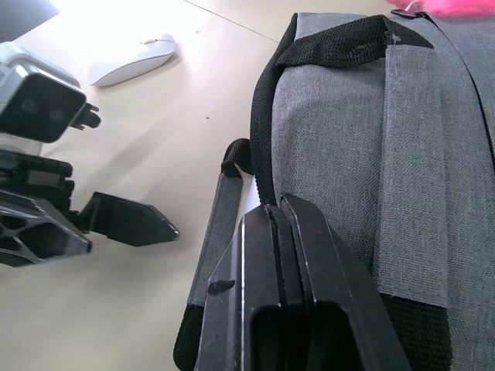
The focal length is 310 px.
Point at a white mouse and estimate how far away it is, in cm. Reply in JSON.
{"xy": [110, 69], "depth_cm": 35.6}
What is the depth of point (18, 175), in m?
0.161
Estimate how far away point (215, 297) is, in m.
0.061
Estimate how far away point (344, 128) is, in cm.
11.3
